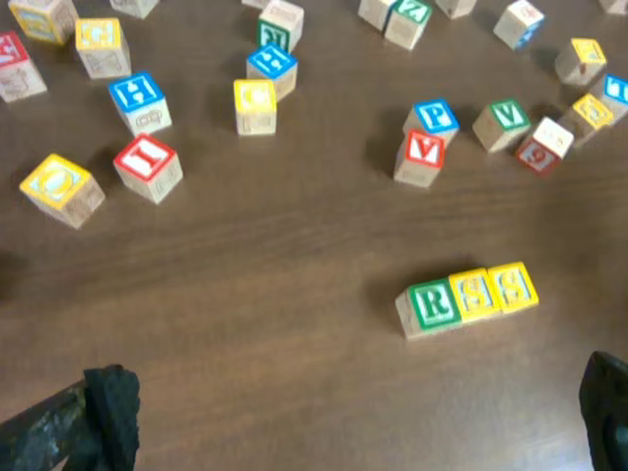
Question: Is the point at [66, 88] nearer to the camera than the point at [377, 340], or the other way round? Tell me briefly.
Answer: The point at [377, 340] is the nearer one.

Question: Range to the point at [491, 306]? A rough figure will do. Tell me briefly.
Answer: The point at [491, 306] sits about 28 centimeters away.

Question: For this image, determine the depth of the point at [46, 233]. A rough figure will do. Tell me briefly.
Answer: It's roughly 30 centimeters from the lens.

Question: Which one's further back, the point at [317, 272] or the point at [58, 35]? Tell me briefly.
Answer: The point at [58, 35] is farther.

Question: does the point at [144, 102] sit further than 14 centimeters away from the lens
Answer: Yes.

